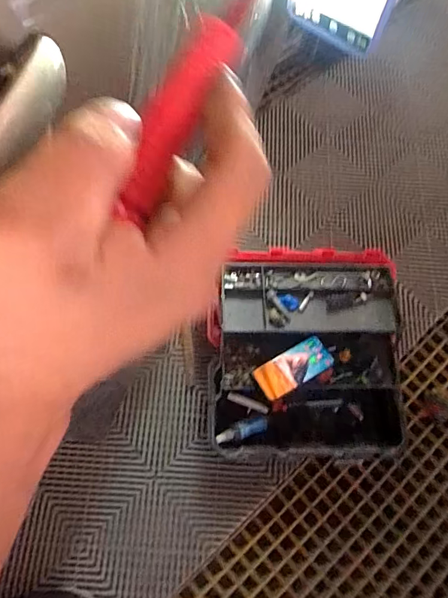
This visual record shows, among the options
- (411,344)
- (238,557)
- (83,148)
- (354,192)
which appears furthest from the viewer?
(354,192)

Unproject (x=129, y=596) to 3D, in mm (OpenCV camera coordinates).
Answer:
(-189, 597, 780)

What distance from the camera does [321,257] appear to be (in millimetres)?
884

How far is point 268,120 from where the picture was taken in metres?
1.249

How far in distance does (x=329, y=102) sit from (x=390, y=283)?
74.7 centimetres

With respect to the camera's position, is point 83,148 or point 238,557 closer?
point 83,148

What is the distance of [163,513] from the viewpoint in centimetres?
84.2

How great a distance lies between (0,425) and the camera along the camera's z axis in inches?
5.32

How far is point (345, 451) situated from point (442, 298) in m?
0.535

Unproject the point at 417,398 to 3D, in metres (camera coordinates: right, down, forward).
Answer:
(0.504, 0.259, 1.014)

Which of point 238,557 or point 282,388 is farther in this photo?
point 238,557

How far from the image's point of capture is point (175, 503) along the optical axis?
2.800 feet

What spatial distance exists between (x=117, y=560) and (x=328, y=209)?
3.331 ft

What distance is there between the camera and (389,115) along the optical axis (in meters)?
1.282

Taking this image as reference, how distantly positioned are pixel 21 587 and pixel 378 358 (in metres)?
0.839

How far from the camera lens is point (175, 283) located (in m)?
0.125

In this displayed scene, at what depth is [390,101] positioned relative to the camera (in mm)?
1303

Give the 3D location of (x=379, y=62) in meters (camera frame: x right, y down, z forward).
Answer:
(0.544, -0.829, 1.360)

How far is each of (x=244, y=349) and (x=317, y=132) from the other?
794mm

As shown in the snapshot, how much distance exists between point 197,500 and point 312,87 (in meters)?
1.272

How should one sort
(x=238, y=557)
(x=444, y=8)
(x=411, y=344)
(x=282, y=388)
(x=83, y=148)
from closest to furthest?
(x=83, y=148)
(x=282, y=388)
(x=238, y=557)
(x=411, y=344)
(x=444, y=8)

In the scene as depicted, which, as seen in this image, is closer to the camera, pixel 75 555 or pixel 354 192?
pixel 75 555

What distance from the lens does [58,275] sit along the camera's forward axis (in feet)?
0.384
